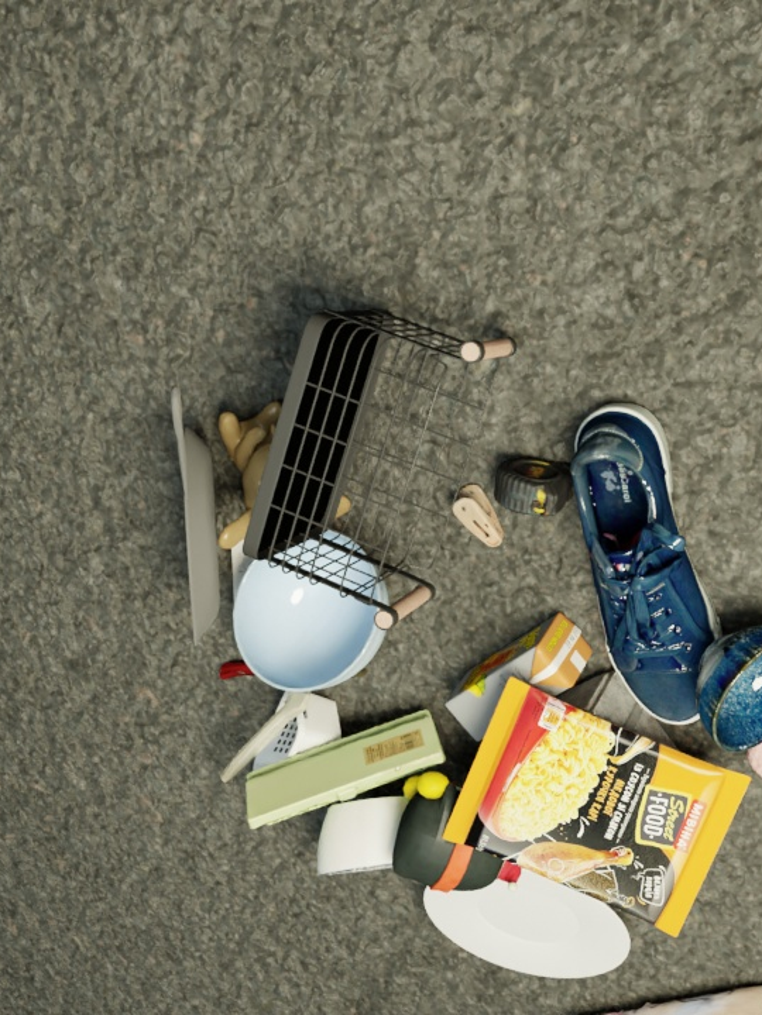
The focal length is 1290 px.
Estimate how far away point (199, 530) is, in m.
1.104
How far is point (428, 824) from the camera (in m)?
1.137
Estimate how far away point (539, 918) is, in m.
1.278
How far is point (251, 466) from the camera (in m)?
1.119
